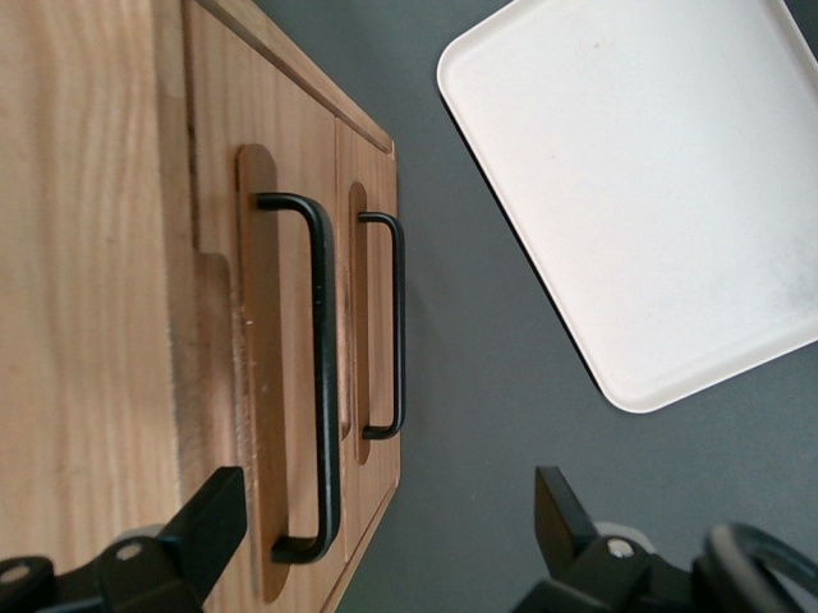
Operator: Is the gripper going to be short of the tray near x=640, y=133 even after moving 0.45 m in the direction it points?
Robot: no
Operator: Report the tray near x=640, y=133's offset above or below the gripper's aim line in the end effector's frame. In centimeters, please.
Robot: up by 16.8 cm
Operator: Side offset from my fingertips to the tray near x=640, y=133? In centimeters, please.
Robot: right by 20.5 cm
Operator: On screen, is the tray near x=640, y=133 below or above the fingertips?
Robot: above
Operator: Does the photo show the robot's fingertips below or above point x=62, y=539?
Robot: above
